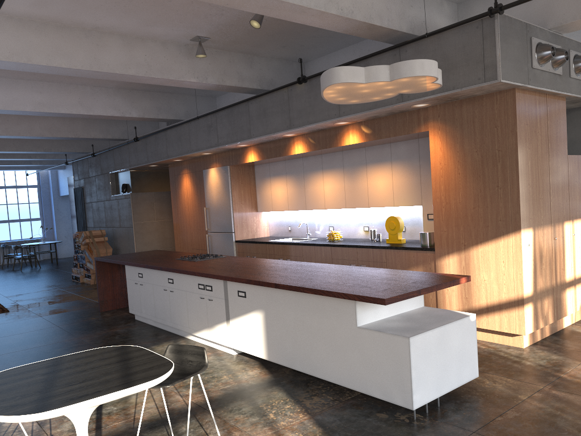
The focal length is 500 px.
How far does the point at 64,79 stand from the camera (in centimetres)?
831

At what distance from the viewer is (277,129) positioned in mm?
7332

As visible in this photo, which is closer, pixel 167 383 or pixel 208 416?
pixel 167 383

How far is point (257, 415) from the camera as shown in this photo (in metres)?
4.09

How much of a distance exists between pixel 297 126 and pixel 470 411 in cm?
442

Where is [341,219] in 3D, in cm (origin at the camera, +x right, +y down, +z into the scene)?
(49, -15, 832)

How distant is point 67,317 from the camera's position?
8499 mm

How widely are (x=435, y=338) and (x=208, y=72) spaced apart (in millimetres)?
5097

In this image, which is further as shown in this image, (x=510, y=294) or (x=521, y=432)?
(x=510, y=294)

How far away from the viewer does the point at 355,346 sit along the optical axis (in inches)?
164

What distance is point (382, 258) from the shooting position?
6661 millimetres

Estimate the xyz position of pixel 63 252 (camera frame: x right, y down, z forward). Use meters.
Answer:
(-10.07, 0.97, 20.36)

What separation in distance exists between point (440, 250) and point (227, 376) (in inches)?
111

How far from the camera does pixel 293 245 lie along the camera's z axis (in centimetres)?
809

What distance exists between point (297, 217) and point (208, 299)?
353 centimetres

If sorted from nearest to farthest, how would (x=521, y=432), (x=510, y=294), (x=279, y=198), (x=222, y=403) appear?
1. (x=521, y=432)
2. (x=222, y=403)
3. (x=510, y=294)
4. (x=279, y=198)

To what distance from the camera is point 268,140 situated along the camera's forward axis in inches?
320

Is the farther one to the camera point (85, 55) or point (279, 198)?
point (279, 198)

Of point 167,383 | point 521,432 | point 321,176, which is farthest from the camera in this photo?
point 321,176

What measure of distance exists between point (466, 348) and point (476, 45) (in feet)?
9.37

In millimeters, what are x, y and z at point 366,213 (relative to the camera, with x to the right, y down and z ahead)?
(860, -248, 7871)

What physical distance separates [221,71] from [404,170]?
3.01 metres

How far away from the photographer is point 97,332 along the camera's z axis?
7.27 meters
